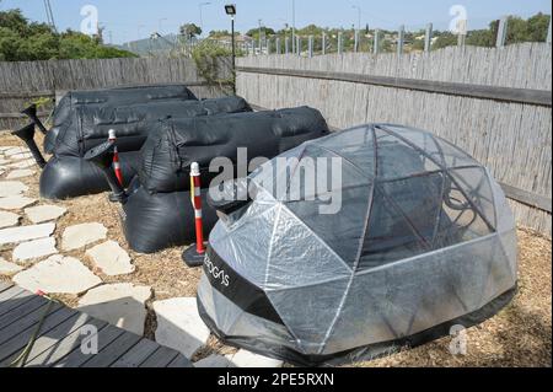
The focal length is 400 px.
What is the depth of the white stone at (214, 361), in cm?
316.5
